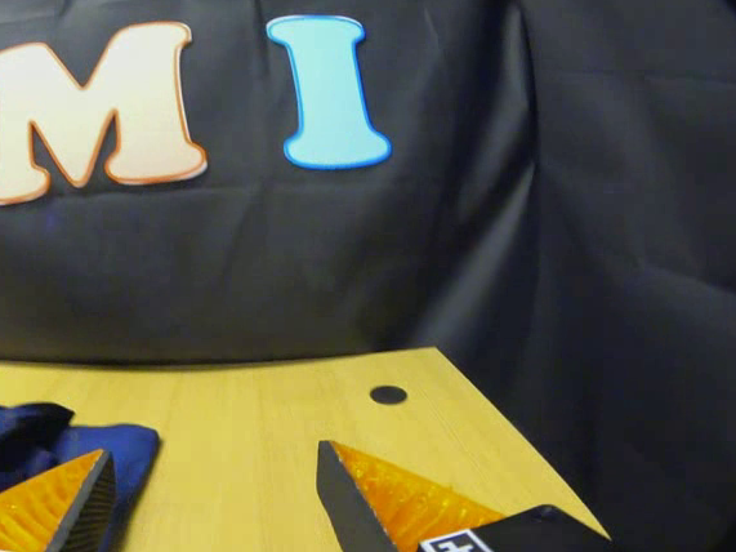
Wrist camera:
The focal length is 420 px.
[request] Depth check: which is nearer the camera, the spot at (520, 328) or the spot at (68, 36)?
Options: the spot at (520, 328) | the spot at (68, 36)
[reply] the spot at (68, 36)
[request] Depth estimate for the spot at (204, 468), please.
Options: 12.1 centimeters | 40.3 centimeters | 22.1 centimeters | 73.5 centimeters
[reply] 40.3 centimeters
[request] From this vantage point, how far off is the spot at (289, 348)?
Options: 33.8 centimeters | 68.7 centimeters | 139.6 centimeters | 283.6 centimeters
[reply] 68.7 centimeters
